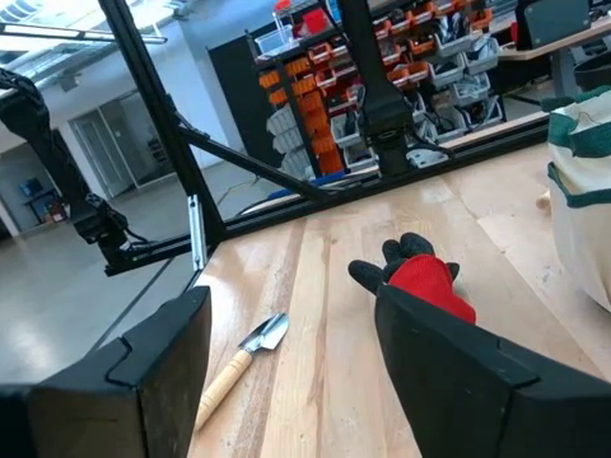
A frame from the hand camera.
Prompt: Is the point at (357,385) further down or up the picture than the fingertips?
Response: down

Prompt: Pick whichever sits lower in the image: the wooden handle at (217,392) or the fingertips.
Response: the wooden handle at (217,392)

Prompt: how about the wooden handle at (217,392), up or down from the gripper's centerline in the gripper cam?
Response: down

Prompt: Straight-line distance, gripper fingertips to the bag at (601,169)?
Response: 10.2 inches

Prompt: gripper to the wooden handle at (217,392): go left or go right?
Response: left

